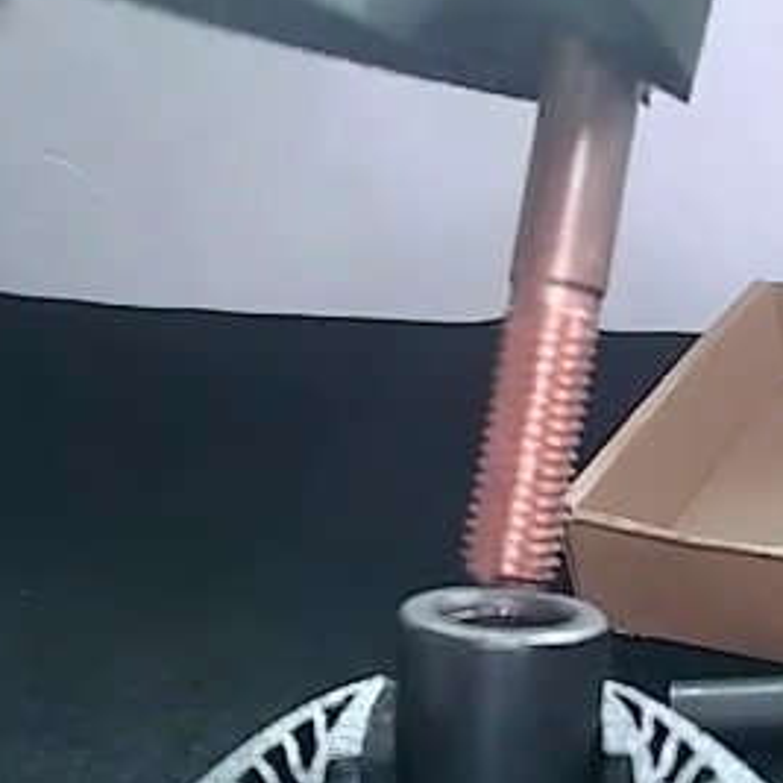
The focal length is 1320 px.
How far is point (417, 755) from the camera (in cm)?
12.2
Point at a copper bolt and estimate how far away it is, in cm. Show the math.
Position in the image: (552, 312)
Endpoints: (505, 580), (597, 61)
Size in the image = √((597 - 505)² + (580 - 61)²) = 527 px
Physical size ≈ 4.7 cm
Depth = focal length × physical size / size in the image = 1320 × 4.7 / 527 = 11.8 cm
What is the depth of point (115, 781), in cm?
36.6
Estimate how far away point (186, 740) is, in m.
0.38
